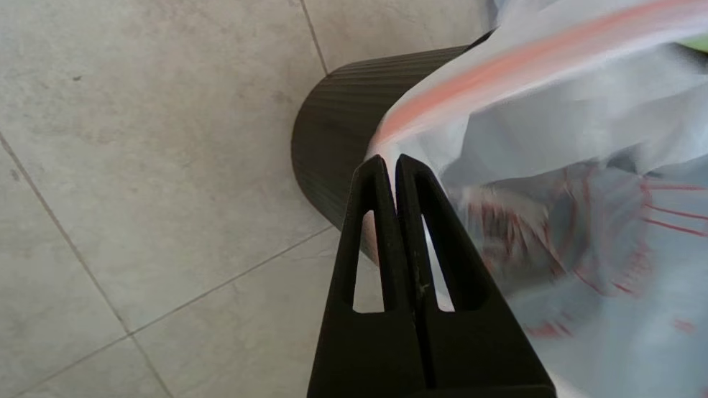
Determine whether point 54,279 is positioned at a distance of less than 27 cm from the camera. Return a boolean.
False

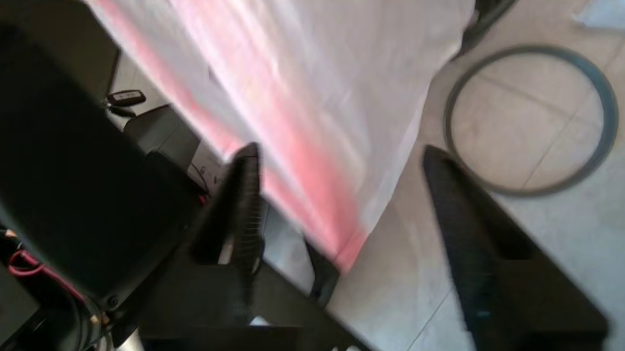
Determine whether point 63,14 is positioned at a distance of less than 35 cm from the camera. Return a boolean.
False

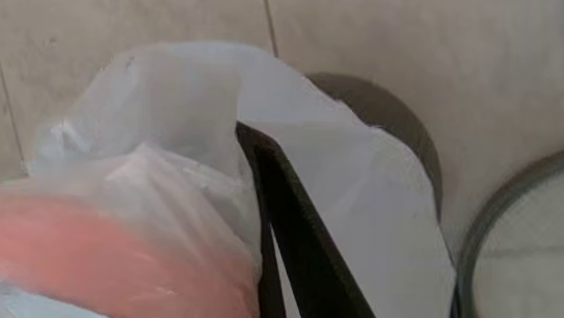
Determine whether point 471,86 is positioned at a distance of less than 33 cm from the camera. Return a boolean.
False

